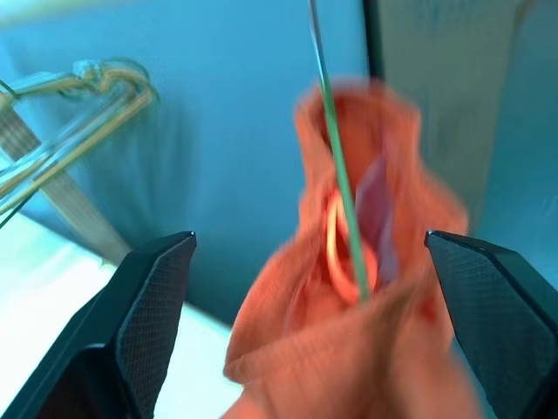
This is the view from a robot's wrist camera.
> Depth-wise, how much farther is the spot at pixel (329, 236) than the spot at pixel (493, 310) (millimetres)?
From the camera, the spot at pixel (329, 236) is more distant than the spot at pixel (493, 310) by 55 mm.
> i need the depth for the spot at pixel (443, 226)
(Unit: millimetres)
Seen from the camera, the spot at pixel (443, 226) lies at a depth of 116 mm.
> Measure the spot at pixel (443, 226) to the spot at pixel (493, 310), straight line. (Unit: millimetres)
The spot at pixel (443, 226) and the spot at pixel (493, 310) sit about 46 mm from each other.
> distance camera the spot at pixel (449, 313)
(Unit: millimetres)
The camera's distance to the spot at pixel (449, 313) comes out to 98 mm.
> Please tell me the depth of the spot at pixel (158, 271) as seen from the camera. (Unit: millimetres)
Seen from the camera, the spot at pixel (158, 271) lies at a depth of 76 mm.
